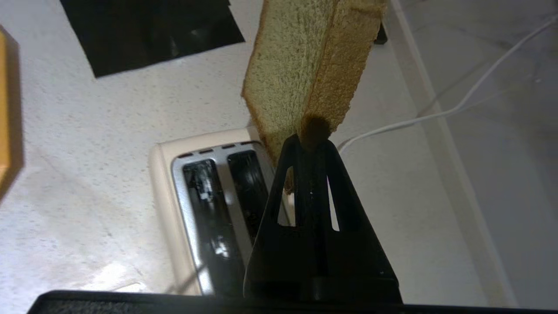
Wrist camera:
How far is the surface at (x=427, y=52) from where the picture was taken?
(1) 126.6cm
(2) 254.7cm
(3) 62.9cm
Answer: (3)
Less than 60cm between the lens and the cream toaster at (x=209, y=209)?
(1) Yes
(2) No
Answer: (1)
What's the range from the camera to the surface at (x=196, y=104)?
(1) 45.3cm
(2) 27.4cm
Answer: (1)
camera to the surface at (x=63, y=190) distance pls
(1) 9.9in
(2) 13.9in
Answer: (2)
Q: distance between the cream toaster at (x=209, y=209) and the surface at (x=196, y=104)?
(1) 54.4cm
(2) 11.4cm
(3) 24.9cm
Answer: (3)
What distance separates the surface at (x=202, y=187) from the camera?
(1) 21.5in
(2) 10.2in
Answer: (2)
